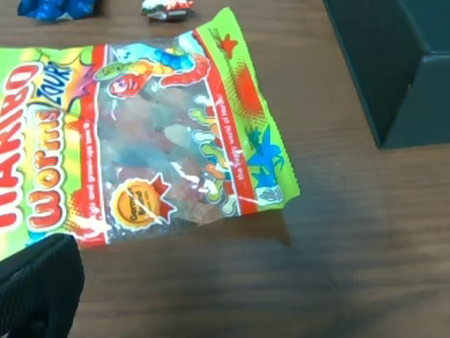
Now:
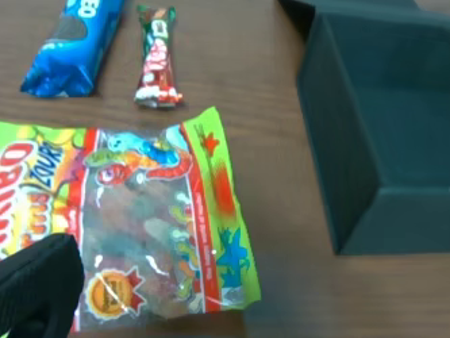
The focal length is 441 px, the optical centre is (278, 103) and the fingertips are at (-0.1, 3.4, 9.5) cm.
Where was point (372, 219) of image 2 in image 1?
[417, 95]
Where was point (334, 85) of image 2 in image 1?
out of view
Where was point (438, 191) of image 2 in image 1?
out of view
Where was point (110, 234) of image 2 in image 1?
[128, 144]
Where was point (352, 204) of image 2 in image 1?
[392, 91]
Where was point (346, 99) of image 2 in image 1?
out of view
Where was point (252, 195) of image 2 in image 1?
[279, 96]
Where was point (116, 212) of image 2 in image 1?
[133, 121]
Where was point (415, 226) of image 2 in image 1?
out of view
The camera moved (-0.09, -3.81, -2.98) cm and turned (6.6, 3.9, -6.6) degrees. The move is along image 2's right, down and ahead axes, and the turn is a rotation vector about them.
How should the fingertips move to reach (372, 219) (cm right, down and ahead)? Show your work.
Match in image 1: (417, 95)
Lens distortion: small
With the camera's turn undone = (417, 95) rotated by (-6.6, -3.9, 6.6) degrees = (383, 160)
Shift in y = 160 - 219 = -59 px
Pixels from centre = 160 - 103 = 57 px
Depth = (focal length · move down - pixels from centre · move ahead) / shift = (441 · (-3.81) - 57 · (-2.98)) / (-59) = (-1680.21 - (-169.86)) / (-59) = -1510.35 / (-59) = 25.6 cm
Right of the camera = (x - centre x) · depth / focal length = (372 - 278) · 25.6 / 441 = 5.5 cm
Down from the camera = (y - centre y) · depth / focal length = (219 - 103) · 25.6 / 441 = 6.7 cm
From the fingertips = (right, down, depth) - fingertips = (5.5, 6.7, 25.6) - (-0.1, 3.4, 9.5) = (5.6, 3.3, 16.1) cm
If I closed now, would that point be between the fingertips? no
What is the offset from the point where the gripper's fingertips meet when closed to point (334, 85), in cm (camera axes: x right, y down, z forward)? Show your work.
Match in image 1: out of view, so can't triangulate
Estimated depth ≈ 32.0 cm
Right of the camera = (x - centre x) · depth / focal length = (334 - 278) · 32.0 / 441 = 4.1 cm
Down from the camera = (y - centre y) · depth / focal length = (85 - 103) · 32.0 / 441 = -1.3 cm
From the fingertips = (right, down, depth) - fingertips = (4.1, -1.3, 32.0) - (-0.1, 3.4, 9.5) = (4.2, -4.7, 22.5) cm
If I closed now, would that point be between the fingertips? no
